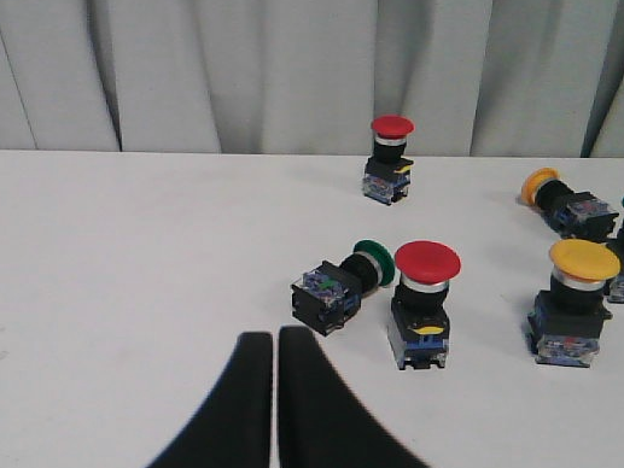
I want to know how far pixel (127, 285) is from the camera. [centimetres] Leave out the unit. 46
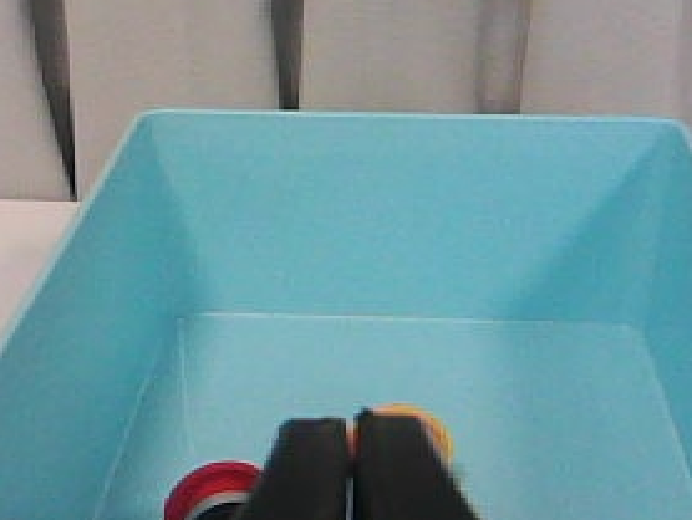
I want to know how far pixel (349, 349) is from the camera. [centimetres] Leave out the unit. 55
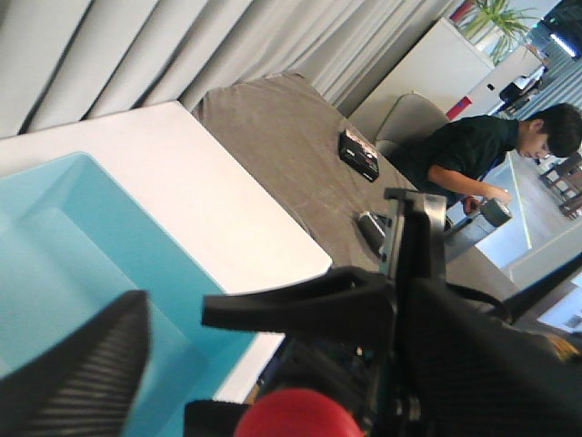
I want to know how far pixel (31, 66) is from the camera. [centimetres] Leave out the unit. 52
